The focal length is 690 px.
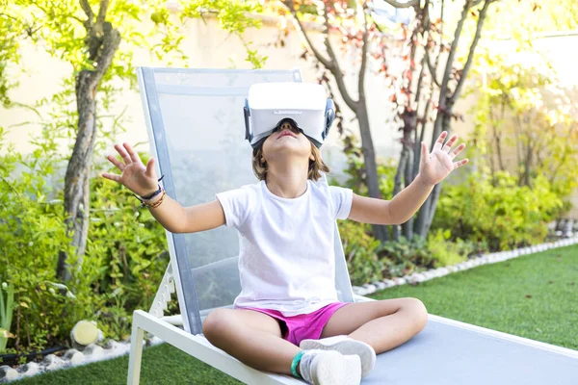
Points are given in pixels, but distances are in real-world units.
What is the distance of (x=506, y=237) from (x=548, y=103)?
7.80ft

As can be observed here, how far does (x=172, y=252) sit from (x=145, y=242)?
5.20 ft

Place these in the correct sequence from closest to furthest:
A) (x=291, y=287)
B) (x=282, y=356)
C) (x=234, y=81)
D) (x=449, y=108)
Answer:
(x=282, y=356) < (x=291, y=287) < (x=234, y=81) < (x=449, y=108)

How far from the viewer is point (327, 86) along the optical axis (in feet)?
20.2

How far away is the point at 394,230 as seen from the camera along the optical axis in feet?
19.6

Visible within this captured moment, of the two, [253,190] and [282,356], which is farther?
[253,190]

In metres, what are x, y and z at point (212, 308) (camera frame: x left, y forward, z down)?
(0.30, 2.70, 0.45)

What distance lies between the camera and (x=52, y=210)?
416 cm

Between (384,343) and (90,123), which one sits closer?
(384,343)

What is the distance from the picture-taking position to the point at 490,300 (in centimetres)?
464

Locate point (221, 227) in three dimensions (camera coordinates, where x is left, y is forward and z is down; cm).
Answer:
(29, 295, 15)

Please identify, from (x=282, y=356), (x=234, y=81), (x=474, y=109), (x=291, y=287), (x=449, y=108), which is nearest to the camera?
(x=282, y=356)

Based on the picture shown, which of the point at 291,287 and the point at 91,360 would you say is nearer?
the point at 291,287

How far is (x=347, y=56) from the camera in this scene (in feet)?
22.7

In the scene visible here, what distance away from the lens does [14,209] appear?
3490 millimetres

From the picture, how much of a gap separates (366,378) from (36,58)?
359 cm

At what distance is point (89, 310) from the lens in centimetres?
358

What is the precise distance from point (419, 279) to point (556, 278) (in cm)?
106

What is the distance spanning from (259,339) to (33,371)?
1.69 m

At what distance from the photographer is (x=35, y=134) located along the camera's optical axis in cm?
453

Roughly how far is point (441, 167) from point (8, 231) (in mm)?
2251

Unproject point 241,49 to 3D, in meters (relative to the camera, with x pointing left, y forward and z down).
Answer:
(0.41, 5.91, -1.23)

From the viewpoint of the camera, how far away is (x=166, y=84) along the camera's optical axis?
2949 millimetres
